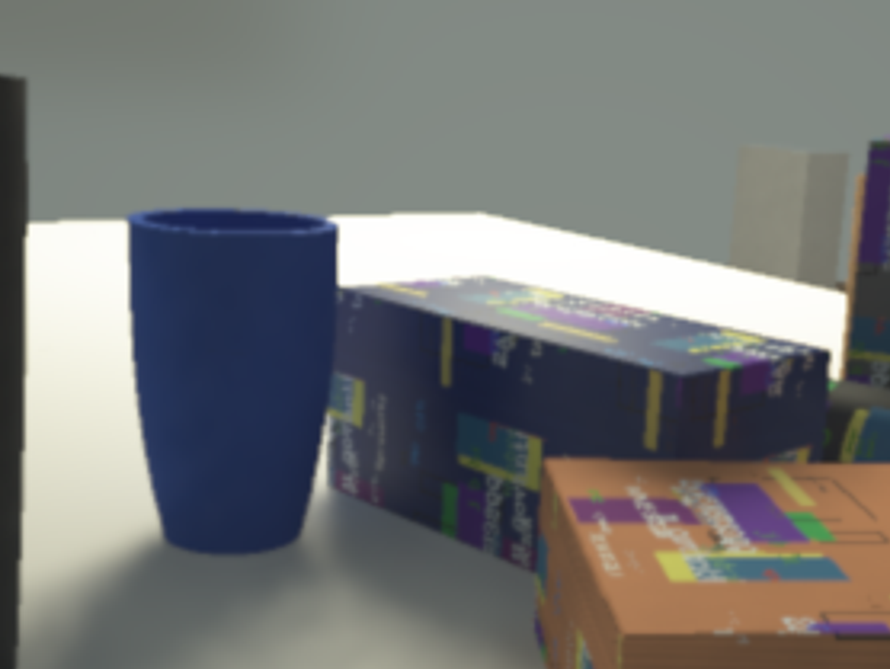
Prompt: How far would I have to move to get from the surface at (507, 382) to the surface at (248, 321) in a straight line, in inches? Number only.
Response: 3.4

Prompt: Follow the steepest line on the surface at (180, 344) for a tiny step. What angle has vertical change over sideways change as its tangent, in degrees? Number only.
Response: 87

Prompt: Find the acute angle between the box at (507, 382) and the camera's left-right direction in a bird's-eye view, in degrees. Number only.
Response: 50

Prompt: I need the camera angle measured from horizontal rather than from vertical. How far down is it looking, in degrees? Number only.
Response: 11

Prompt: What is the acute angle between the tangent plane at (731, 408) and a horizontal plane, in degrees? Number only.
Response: 90

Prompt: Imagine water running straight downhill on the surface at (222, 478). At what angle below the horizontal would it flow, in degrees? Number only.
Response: 80

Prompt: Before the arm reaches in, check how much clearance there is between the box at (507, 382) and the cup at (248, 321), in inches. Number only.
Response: 0.9

